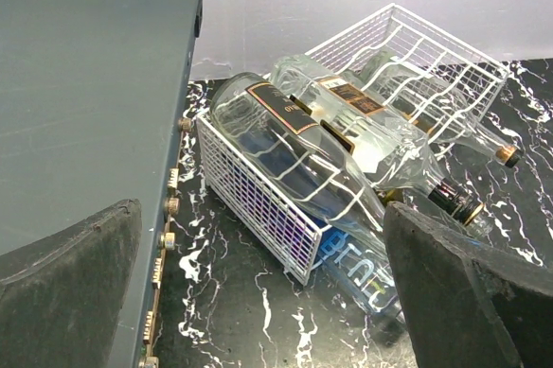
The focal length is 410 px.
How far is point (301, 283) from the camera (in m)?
0.51
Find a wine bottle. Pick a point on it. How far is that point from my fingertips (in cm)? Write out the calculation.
Where the fingertips would meet: at (260, 211), depth ≈ 14.9 cm
Wine bottle: at (390, 150), depth ≈ 44.0 cm
Ahead = object depth - fingertip depth = 44.0 - 14.9 = 29.1 cm
Right of the fingertips ≈ 13.5 cm
Down from the fingertips ≈ -3.0 cm
Straight-line distance = √(ahead² + right² + down²) = √(29.1² + 13.5² + (-3.0)²) = 32.2 cm
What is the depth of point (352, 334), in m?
0.47
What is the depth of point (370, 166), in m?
0.45
